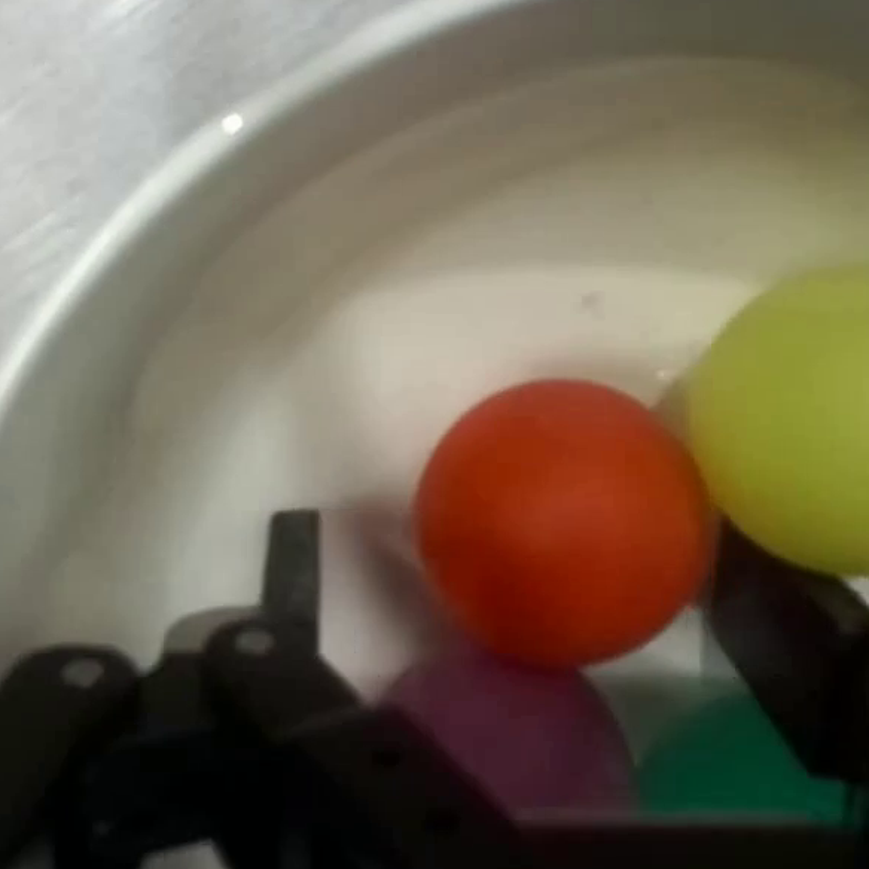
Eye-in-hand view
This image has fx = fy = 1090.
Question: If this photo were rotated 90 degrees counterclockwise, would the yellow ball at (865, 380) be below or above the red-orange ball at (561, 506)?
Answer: above

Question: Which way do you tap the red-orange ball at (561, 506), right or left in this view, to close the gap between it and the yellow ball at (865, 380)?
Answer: right

